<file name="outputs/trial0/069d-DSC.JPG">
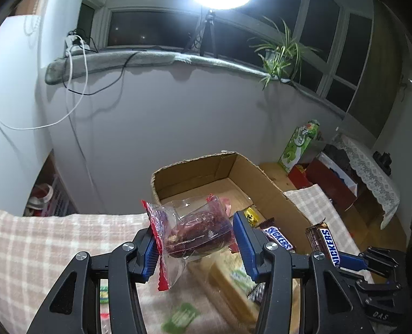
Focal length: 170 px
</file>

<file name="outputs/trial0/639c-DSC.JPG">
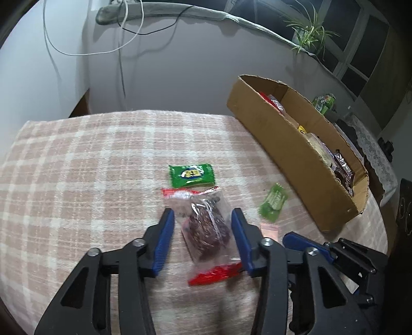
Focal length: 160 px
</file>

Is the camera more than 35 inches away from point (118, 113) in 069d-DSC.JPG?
no

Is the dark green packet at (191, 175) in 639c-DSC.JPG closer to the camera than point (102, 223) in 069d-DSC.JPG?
yes

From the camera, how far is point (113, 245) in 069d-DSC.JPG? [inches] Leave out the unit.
6.9

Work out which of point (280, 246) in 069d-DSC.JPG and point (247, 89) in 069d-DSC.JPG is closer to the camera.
point (280, 246) in 069d-DSC.JPG

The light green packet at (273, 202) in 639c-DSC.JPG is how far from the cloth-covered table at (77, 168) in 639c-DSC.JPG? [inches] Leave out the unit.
8.3

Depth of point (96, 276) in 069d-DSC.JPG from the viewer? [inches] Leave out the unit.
2.2

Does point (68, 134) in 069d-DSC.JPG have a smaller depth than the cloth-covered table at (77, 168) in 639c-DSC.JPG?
no

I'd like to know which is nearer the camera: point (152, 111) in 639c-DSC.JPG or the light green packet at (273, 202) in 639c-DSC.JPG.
light green packet at (273, 202) in 639c-DSC.JPG

